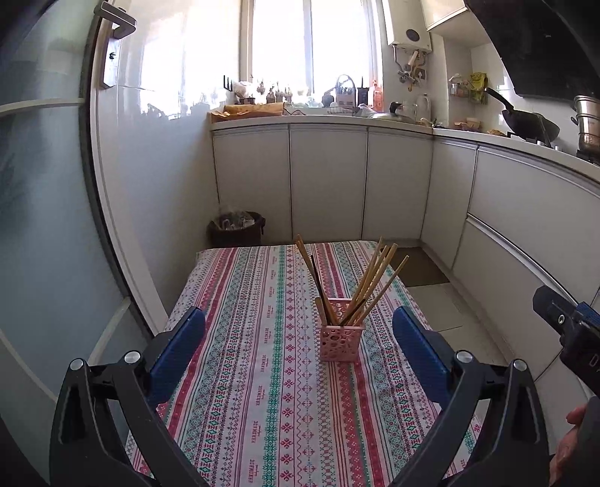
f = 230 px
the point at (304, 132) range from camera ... 103.5 cm
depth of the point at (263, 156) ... 108.5 cm
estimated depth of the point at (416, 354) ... 8.1 cm
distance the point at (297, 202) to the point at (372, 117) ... 69.0 cm
